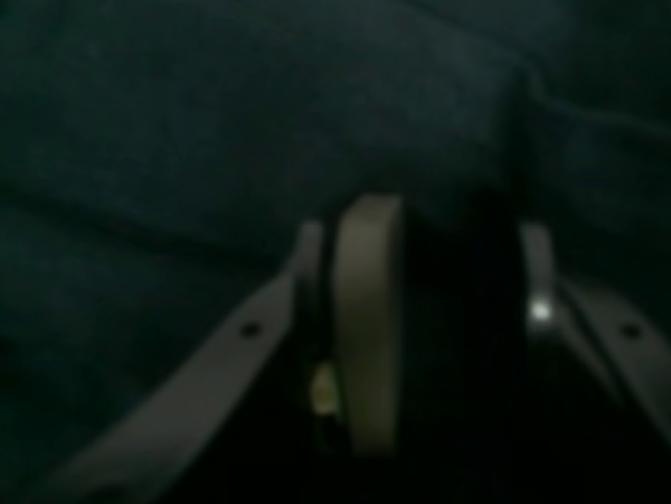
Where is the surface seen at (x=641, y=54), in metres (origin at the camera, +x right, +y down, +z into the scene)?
(0.058, -0.038, 0.110)

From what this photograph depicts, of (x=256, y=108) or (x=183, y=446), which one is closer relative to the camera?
(x=183, y=446)

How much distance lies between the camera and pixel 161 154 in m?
0.135

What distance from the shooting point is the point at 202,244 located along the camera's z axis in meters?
0.136

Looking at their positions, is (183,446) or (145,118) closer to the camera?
(183,446)

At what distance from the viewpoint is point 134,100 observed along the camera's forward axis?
0.136 metres

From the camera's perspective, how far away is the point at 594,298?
86mm

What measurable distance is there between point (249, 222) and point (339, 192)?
0.067 ft

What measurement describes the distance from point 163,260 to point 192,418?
2.83 inches

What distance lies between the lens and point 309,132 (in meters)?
0.127

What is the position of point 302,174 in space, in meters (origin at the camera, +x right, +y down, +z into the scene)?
(-0.006, -0.016, 0.128)

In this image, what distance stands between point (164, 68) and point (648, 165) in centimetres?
9.8

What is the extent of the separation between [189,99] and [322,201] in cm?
3.4

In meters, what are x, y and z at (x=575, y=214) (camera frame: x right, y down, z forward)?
(0.045, -0.007, 0.109)

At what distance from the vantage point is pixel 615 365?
71mm

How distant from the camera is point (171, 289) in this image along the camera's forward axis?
138mm

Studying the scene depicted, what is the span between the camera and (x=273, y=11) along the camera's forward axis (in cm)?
12.8

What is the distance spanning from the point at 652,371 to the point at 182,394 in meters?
0.057

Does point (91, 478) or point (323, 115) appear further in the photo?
point (323, 115)

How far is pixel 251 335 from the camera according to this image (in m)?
0.089

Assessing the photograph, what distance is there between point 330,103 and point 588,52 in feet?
0.169
